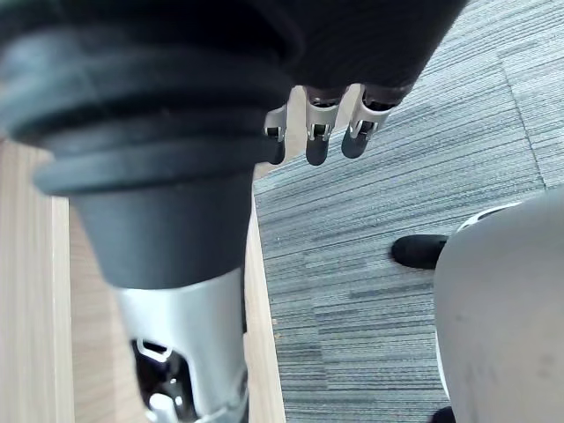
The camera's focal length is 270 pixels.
The distance between the lens and pixel (244, 184) is 6.4 centimetres.
Pixel (363, 170) sits 62.1 centimetres from the camera.
Ranking pixel (295, 178) and the grey carpet at pixel (423, 168) by depth, the farther comes out as pixel (295, 178).
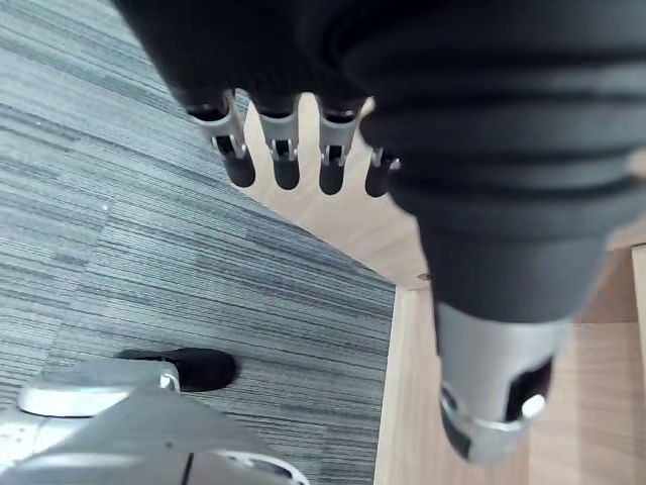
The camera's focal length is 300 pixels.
The distance between the lens and pixel (400, 288) is 68.9 centimetres.
The grey carpet at pixel (120, 253) sits 51.4 centimetres from the camera.
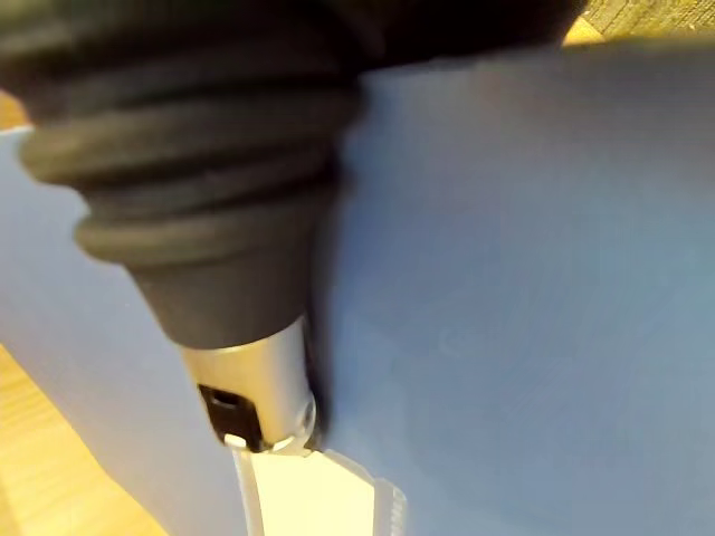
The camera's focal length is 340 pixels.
The distance between the lens and pixel (403, 243) is 8.1 centimetres.
The blue folder at pixel (514, 280) sits 7.7 centimetres from the camera.
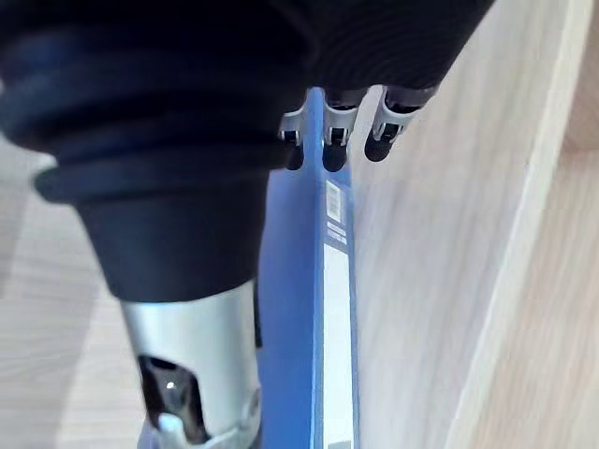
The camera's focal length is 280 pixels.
The distance between the lens and pixel (565, 284) is 38.8 centimetres.
Pixel (280, 405) sits 12.9 centimetres from the camera.
